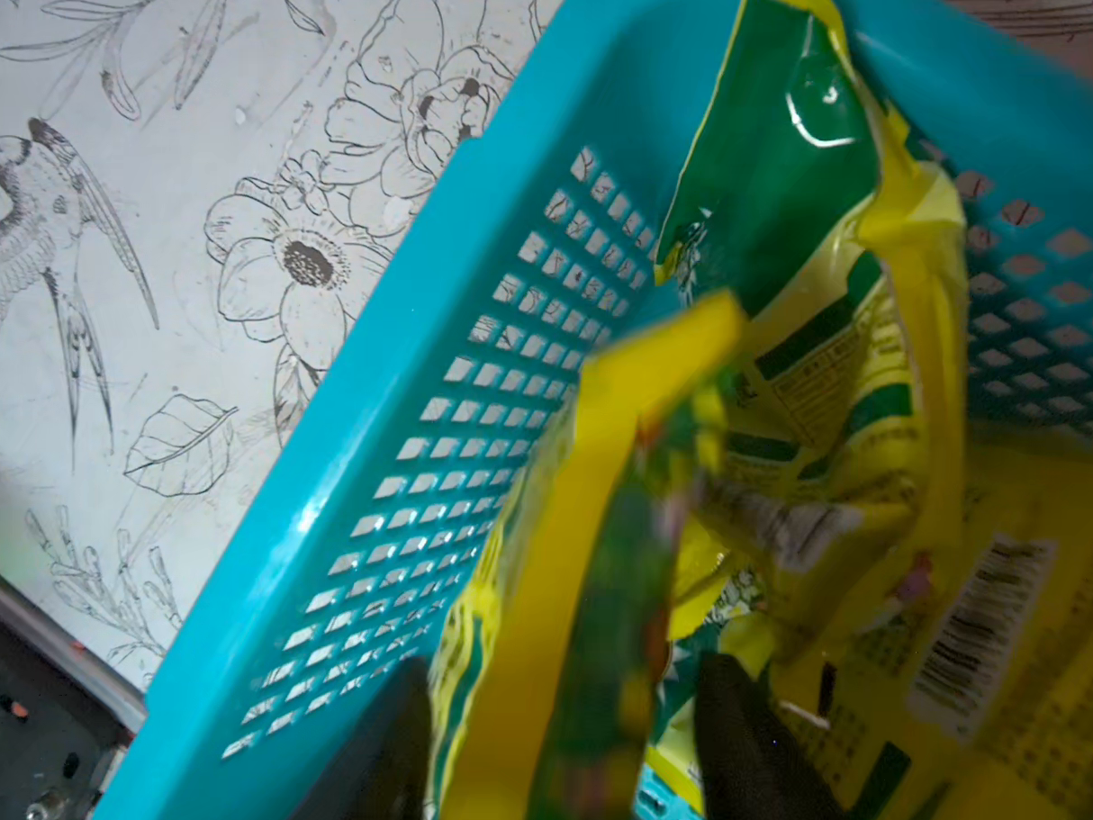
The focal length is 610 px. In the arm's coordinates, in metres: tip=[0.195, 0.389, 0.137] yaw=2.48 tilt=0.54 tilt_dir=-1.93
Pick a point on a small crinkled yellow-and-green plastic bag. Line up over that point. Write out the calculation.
Small crinkled yellow-and-green plastic bag: pixel (815, 220)
Spot straight below the gripper: (636, 513)
Gap right in the image ≈ 0.044 m
Gap up in the image ≈ 0.076 m
Image right, in the arm's axes = (cos(yaw), sin(yaw)) = (cos(2.48), sin(2.48)) = (-0.789, 0.614)
Image up, in the arm's axes = (-sin(yaw), cos(yaw)) = (-0.614, -0.789)
Move = gap right × image right + gap up × image up = 0.044 × (-0.789, 0.614) + 0.076 × (-0.614, -0.789) = (-0.081, -0.033) m
Goal = tip + move = (0.195, 0.389) + (-0.081, -0.033) = (0.114, 0.356) m
Distance to move = √((-0.081)² + (-0.033)²) = 0.087 m
Lined up already (within 0.02 m)? 0.087 ≥ 0.02, so no
